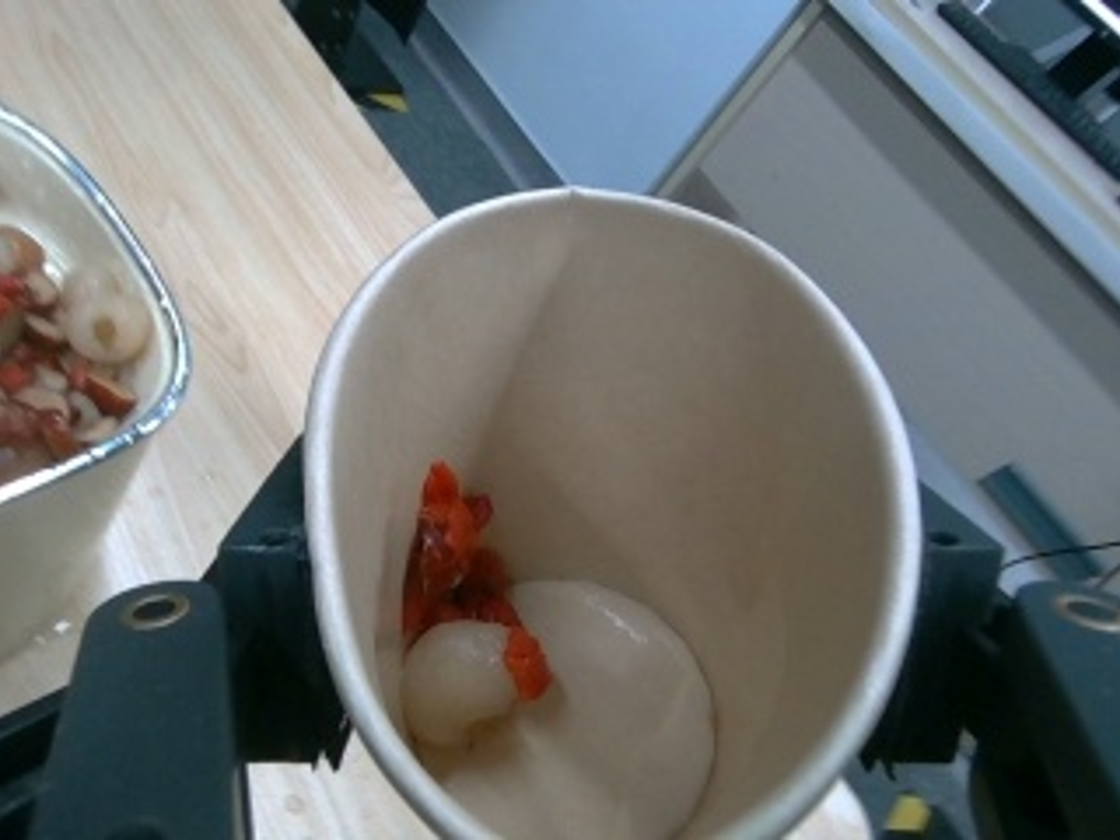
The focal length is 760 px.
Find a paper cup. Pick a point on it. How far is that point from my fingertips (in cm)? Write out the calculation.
Where the fingertips would meet: at (568, 464), depth ≈ 11.2 cm
Paper cup: at (586, 344), depth ≈ 11.7 cm
Ahead = object depth − fingertip depth = 11.7 − 11.2 = 0.5 cm
Right of the fingertips ≈ 0.3 cm
Down from the fingertips ≈ -1.8 cm
Straight-line distance = √(ahead² + right² + down²) = √(0.5² + 0.3² + (-1.8)²) = 1.9 cm
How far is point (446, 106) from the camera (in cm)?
177.2
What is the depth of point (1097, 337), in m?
1.10
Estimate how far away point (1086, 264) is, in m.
1.08
